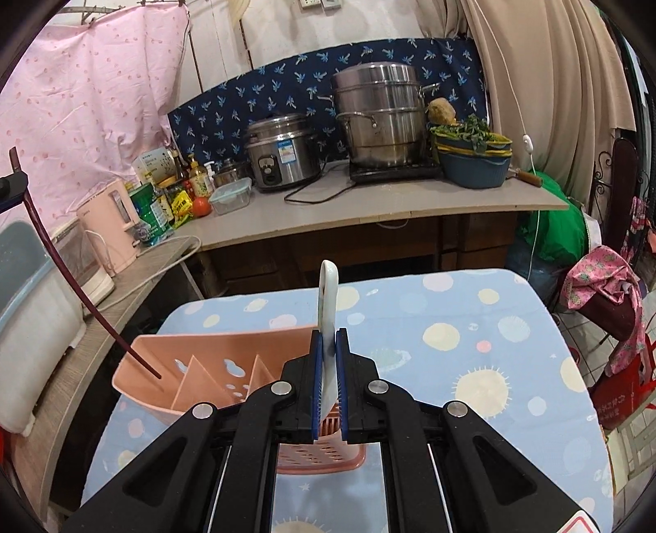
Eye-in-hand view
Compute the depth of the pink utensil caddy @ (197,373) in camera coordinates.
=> 18.1 cm.
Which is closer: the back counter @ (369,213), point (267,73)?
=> The back counter @ (369,213).
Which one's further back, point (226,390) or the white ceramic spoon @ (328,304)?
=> Point (226,390).
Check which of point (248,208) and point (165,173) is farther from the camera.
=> Point (165,173).
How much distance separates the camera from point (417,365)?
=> 26.5 cm.
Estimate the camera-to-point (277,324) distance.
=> 37.5 cm.
